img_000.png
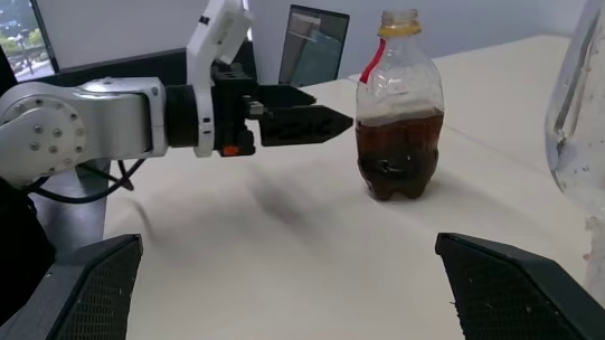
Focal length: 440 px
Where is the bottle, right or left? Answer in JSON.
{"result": "right"}

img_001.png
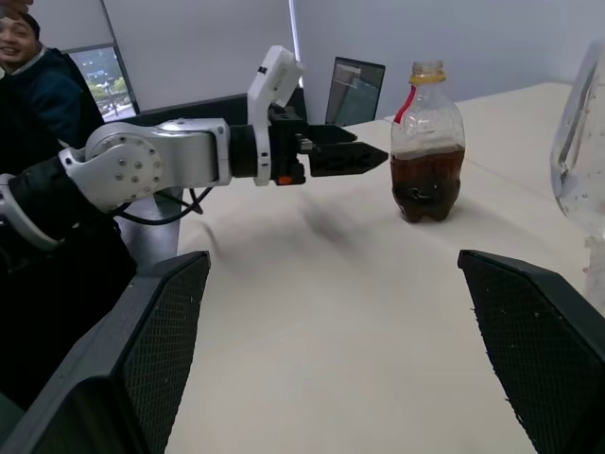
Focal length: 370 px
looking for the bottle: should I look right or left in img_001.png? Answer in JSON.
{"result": "right"}

